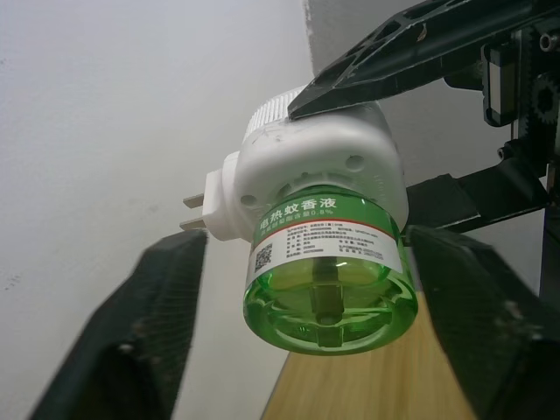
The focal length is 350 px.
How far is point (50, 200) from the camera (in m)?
0.158
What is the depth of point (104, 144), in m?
0.189
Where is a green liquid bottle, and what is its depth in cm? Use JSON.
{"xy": [331, 290], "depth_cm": 8.0}
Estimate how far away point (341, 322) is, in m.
0.089
